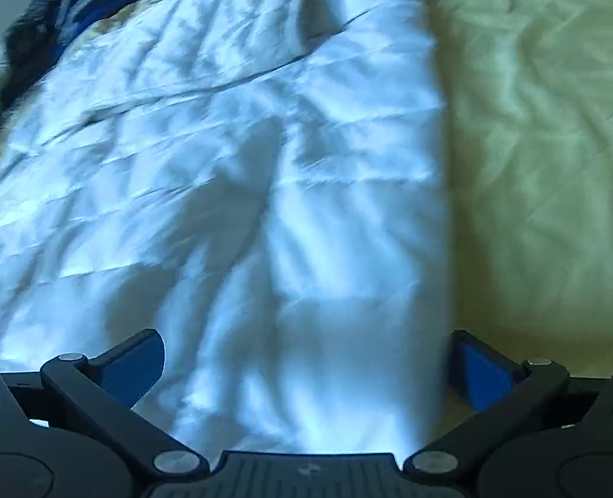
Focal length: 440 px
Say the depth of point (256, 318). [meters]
0.171 meters.

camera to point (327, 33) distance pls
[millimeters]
291 millimeters.

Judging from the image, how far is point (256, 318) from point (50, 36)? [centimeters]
111.3 centimeters.

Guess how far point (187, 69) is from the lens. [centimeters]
32.9 centimeters.

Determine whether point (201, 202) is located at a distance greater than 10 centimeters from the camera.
Yes.

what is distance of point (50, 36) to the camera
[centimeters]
88.9 centimeters.

